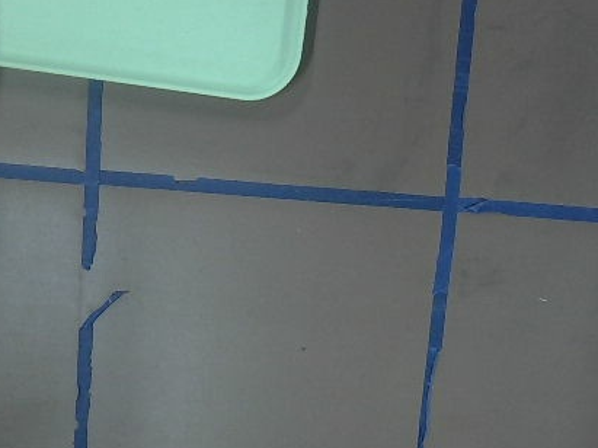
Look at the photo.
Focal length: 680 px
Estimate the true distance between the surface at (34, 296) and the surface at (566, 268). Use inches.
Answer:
14.7 in.
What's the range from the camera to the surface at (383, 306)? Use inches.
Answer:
18.5 in.
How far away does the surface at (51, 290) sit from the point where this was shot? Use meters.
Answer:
0.475 m.
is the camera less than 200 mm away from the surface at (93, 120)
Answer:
Nope.
